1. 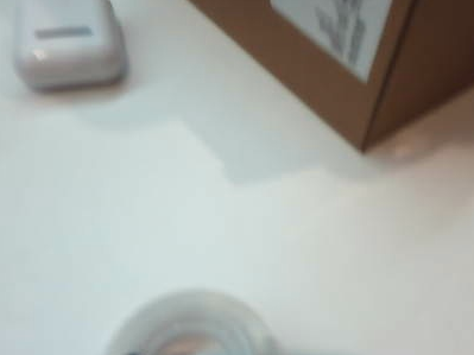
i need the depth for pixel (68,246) Estimated at 20.1 centimeters.
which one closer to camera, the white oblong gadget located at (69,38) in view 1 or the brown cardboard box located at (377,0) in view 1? That's the brown cardboard box.
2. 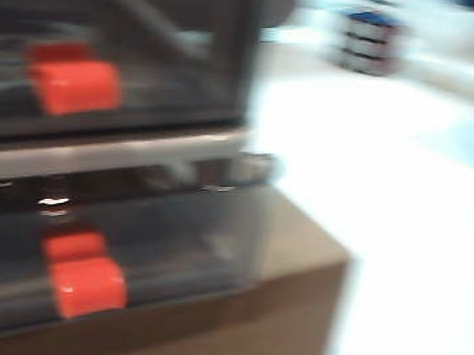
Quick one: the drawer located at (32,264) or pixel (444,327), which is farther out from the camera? Pixel (444,327) is more distant.
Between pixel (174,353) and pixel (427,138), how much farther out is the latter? 39.2 centimeters.
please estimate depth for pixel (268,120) It's 59.3 centimeters away.
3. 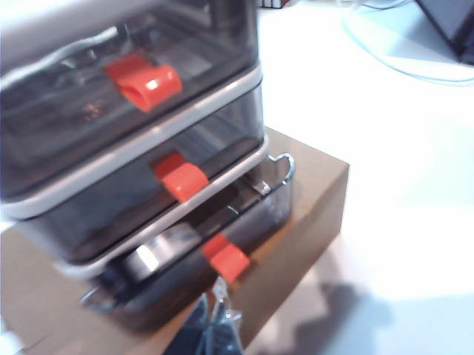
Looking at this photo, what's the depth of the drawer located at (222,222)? 18.8 centimeters.
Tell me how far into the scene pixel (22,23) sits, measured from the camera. Its depth is about 8.8 centimeters.
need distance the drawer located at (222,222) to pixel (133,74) Approximately 9.6 centimeters.
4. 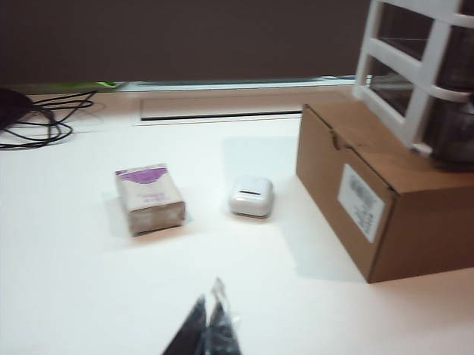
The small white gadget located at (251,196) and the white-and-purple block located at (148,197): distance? 9.8 centimeters or so.
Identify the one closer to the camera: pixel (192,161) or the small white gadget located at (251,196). The small white gadget located at (251,196) is the nearer one.
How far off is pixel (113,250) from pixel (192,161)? Looks like 16.2 centimeters.
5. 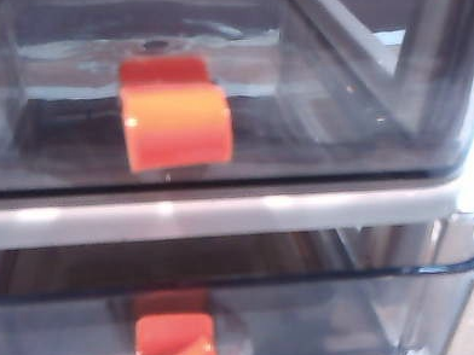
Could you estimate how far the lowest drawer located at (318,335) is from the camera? The lowest drawer located at (318,335) sits about 13.3 centimeters away.
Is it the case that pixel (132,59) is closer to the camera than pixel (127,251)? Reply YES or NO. YES
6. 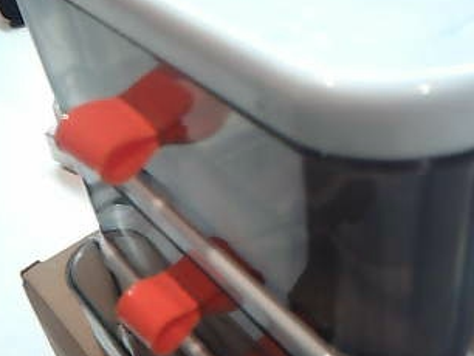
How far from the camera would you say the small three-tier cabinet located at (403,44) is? About 8.2 centimeters.
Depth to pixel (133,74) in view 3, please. That's 11.9 centimeters.
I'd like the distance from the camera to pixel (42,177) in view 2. Its depth is about 18.0 centimeters.
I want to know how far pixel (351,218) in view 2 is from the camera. I'd estimate 45.0 centimeters.
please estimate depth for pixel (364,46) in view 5 Somewhere near 11.0 centimeters.
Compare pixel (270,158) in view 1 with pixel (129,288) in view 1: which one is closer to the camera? Pretty sure it's pixel (129,288) in view 1.
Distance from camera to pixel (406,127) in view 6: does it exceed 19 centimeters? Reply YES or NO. NO
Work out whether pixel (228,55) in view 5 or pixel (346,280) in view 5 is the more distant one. Pixel (346,280) in view 5 is farther.
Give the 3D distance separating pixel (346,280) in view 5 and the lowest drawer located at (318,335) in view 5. Approximately 1.7 centimeters.
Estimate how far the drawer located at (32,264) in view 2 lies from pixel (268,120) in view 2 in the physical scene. That's roughly 43.4 centimeters.
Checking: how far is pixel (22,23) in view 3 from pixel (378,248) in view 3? Roughly 29.4 centimeters.
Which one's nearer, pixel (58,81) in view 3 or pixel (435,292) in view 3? Pixel (58,81) in view 3.
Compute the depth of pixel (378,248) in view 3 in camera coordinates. Maybe 29.9 centimeters.
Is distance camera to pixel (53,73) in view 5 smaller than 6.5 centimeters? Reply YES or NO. NO
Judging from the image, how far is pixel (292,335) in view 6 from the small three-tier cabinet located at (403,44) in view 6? It's about 5.6 centimeters.
